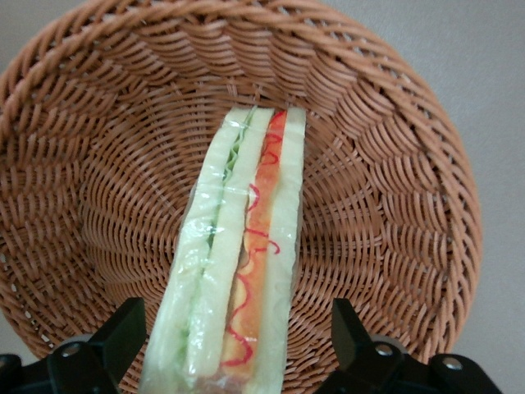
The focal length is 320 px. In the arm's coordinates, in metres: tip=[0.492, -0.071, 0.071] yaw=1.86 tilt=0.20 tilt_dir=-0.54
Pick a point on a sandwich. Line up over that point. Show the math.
Sandwich: pixel (239, 272)
Going straight down, the gripper lands at: (259, 252)
Gap right in the image ≈ 0.006 m, ignoring height (the point only appears left of the landing spot because of the viewpoint)
Gap up in the image ≈ 0.033 m, ignoring height (the point only appears below the landing spot because of the viewpoint)
Image right, in the arm's axes = (cos(yaw), sin(yaw)) = (cos(1.86), sin(1.86)) = (-0.285, 0.958)
Image up, in the arm's axes = (-sin(yaw), cos(yaw)) = (-0.958, -0.285)
Move = gap right * image right + gap up * image up = 0.006 * (-0.285, 0.958) + 0.033 * (-0.958, -0.285) = (-0.033, -0.004) m
Target = tip + move = (0.492, -0.071) + (-0.033, -0.004) = (0.459, -0.075) m
Length of the move = sqrt((-0.033)^2 + (-0.004)^2) = 0.033 m
Lined up before moving (within 0.02 m)? 0.033 >= 0.02, so no
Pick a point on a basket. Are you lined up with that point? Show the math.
Basket: pixel (385, 198)
Going straight down, the gripper lands at: (259, 252)
Gap right in the image ≈ 0.079 m
Gap up in the image ≈ 0.042 m
Image right, in the arm's axes = (cos(yaw), sin(yaw)) = (cos(1.86), sin(1.86)) = (-0.285, 0.958)
Image up, in the arm's axes = (-sin(yaw), cos(yaw)) = (-0.958, -0.285)
Move = gap right * image right + gap up * image up = 0.079 * (-0.285, 0.958) + 0.042 * (-0.958, -0.285) = (-0.063, 0.064) m
Target = tip + move = (0.492, -0.071) + (-0.063, 0.064) = (0.429, -0.007) m
Length of the move = sqrt((-0.063)^2 + 0.064^2) = 0.090 m
Lined up (within 0.02 m)? 0.090 >= 0.02, so no
